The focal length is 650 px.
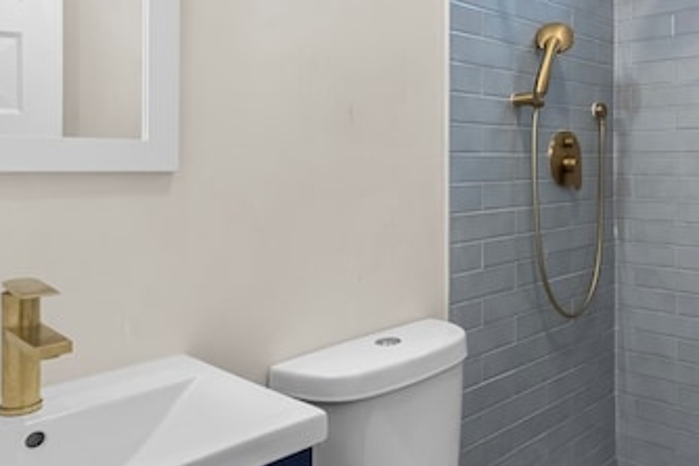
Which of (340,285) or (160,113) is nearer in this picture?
(160,113)

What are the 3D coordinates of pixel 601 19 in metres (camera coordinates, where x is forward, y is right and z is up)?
(2.06, 0.85, 0.72)

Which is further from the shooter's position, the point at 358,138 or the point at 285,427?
the point at 358,138

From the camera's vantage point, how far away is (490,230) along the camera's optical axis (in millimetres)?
1736

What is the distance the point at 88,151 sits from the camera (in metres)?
1.09

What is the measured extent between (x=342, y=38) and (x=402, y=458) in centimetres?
86

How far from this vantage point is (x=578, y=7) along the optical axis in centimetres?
196

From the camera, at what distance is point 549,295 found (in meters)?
1.88

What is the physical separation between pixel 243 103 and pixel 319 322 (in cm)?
47

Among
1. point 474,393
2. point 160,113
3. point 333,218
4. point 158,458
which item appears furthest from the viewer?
point 474,393

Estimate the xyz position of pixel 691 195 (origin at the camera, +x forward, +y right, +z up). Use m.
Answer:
(1.98, 1.12, 0.12)

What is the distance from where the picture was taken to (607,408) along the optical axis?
221cm

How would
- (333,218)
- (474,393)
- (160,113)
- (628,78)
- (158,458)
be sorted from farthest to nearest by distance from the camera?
1. (628,78)
2. (474,393)
3. (333,218)
4. (160,113)
5. (158,458)

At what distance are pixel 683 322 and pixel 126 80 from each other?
5.94 feet

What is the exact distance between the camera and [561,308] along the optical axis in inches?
77.5

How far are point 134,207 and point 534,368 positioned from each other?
1.25 meters

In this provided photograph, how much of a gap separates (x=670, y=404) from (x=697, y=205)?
0.69m

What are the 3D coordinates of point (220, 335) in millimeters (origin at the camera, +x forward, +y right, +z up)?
(1255, -221, -182)

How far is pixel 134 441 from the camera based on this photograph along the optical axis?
104 cm

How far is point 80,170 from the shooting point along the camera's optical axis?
1.08 metres

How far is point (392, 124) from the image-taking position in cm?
149

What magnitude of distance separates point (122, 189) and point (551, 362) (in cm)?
137

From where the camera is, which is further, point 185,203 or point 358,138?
point 358,138
